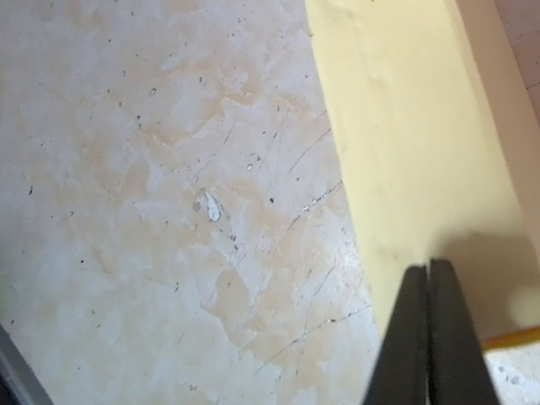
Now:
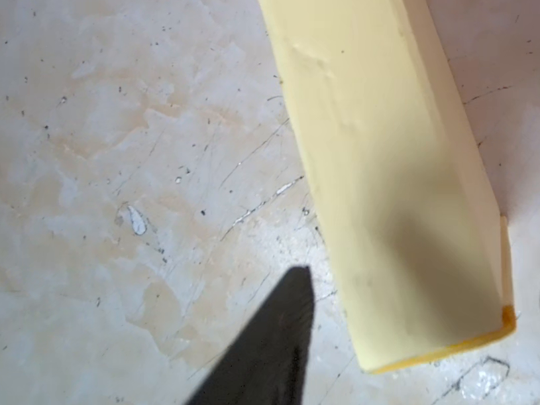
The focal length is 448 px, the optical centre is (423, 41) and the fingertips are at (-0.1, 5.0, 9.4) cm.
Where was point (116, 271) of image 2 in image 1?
[193, 257]
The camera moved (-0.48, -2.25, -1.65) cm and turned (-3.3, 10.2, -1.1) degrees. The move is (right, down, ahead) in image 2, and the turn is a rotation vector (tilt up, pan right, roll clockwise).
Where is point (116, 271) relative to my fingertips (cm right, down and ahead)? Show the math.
In image 1: (193, 257)
Lens distortion: small
Without the rotation = (193, 257) rotated by (3.3, -10.2, 1.1) degrees = (85, 244)
Shift in x = 85 - 116 = -31 px
Pixels from centre = 85 - 423 = -338 px
Depth = (focal length * move right - pixels from centre * move ahead) / shift = (448 * (-0.48) - (-338) * (-1.65)) / (-31) = (-215.04 - 557.7) / (-31) = -772.74 / (-31) = 24.9 cm
Right of the camera ~ -17.2 cm
Down from the camera ~ 12.1 cm
From the fingertips = (right, down, depth) - fingertips = (-17.2, 12.1, 24.9) - (-0.1, 5.0, 9.4) = (-17.1, 7.1, 15.5) cm
If I closed now, would that point be between the fingertips? no
